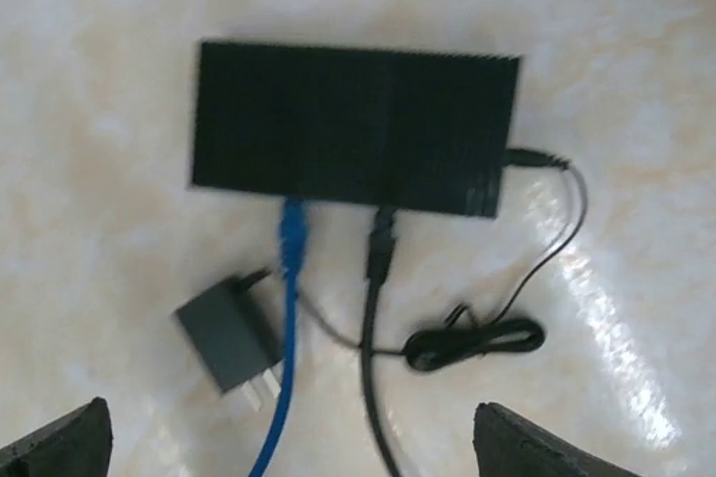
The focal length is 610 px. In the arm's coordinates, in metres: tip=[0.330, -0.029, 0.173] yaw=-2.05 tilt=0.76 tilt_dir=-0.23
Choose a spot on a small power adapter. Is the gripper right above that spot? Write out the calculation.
Small power adapter: at (222, 319)
Spot straight below the gripper: (368, 331)
Gap right in the picture: about -0.068 m
Gap up in the picture: about 0.007 m
Picture right, in the arm's axes = (cos(yaw), sin(yaw)) = (cos(-2.05), sin(-2.05)) = (-0.461, -0.887)
Picture up, in the arm's axes = (-sin(yaw), cos(yaw)) = (0.887, -0.461)
Move = gap right * picture right + gap up * picture up = -0.068 * (-0.461, -0.887) + 0.007 * (0.887, -0.461) = (0.038, 0.057) m
Target = tip + move = (0.330, -0.029) + (0.038, 0.057) = (0.368, 0.028) m
Length of the move = sqrt(0.038^2 + 0.057^2) = 0.069 m
Lined up (within 0.02 m)? 0.069 >= 0.02, so no
